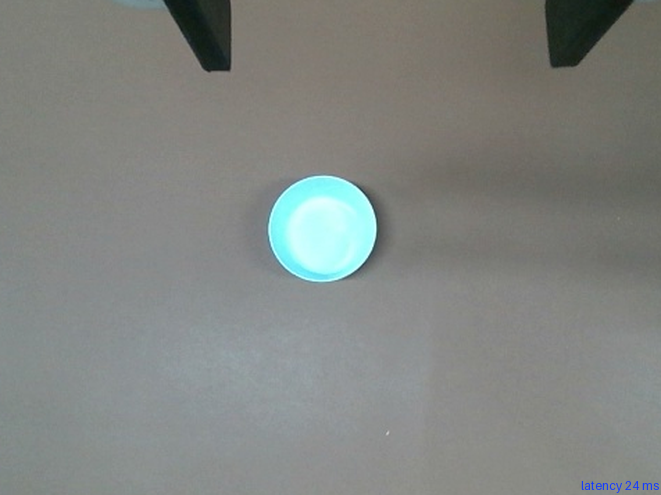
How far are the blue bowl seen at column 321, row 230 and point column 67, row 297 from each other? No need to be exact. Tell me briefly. Approximately 312 mm.
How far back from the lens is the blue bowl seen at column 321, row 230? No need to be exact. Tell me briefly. Approximately 626 mm.
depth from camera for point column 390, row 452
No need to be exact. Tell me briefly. Somewhere near 603 mm.
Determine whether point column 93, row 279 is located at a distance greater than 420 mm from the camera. Yes.
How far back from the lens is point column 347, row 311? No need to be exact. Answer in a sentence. It's roughly 631 mm from the lens.
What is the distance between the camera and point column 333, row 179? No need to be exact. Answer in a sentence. It's about 618 mm away.
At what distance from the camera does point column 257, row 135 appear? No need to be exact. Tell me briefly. Approximately 665 mm.
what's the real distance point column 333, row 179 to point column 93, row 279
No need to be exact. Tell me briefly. About 309 mm, straight-line.
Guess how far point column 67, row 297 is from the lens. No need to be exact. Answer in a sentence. Point column 67, row 297 sits about 647 mm away.
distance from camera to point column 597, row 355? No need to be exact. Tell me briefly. Looks like 608 mm.
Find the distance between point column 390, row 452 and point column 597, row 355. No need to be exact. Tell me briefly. Around 265 mm.
